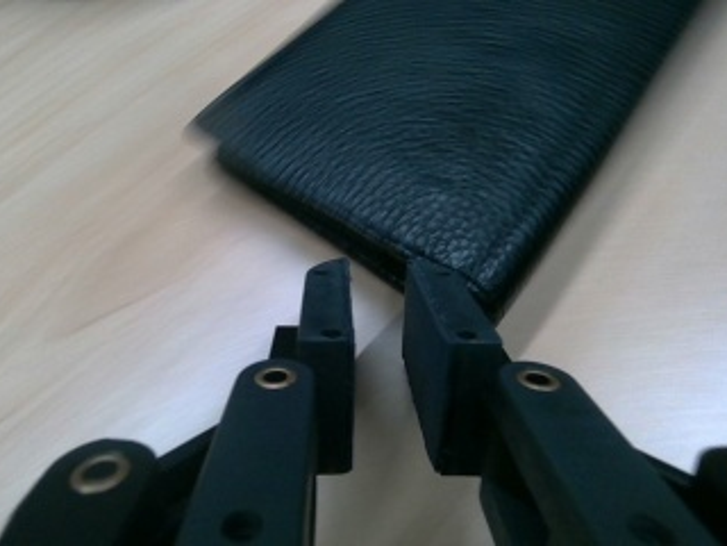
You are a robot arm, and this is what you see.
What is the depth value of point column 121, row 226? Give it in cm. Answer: Somewhere near 13.8cm.
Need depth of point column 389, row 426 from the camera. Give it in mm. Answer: It's about 108mm away.
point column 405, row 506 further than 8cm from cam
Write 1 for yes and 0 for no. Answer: 1
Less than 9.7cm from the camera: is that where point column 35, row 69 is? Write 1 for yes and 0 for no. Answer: 0
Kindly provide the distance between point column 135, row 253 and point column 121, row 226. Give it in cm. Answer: About 1.2cm apart.
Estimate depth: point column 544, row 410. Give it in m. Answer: Looks like 0.065m.
